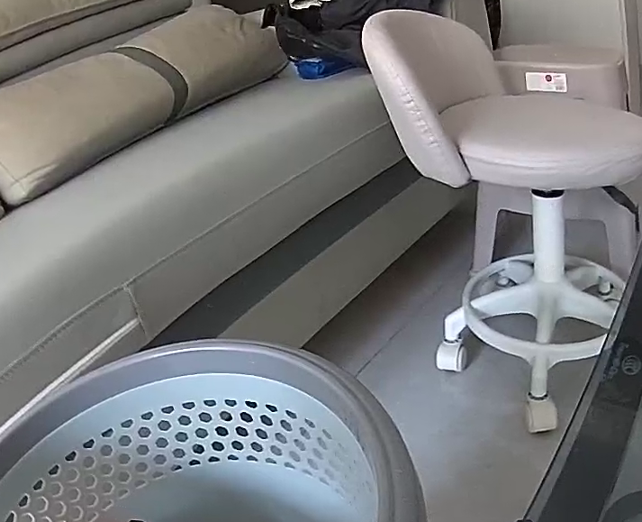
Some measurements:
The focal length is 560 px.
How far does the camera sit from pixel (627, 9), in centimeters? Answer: 178.9 cm
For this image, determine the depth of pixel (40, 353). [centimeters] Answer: 46.9 cm
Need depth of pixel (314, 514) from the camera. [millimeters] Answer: 326 mm
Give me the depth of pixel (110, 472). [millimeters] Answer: 324 mm
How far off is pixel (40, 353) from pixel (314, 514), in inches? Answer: 12.1 in
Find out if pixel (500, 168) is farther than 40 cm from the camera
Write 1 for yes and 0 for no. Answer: 1
